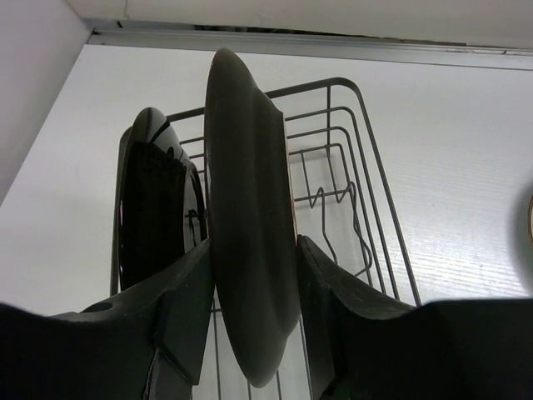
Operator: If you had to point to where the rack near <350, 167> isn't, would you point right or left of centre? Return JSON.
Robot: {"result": "left"}
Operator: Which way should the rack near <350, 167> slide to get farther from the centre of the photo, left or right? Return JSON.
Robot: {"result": "right"}
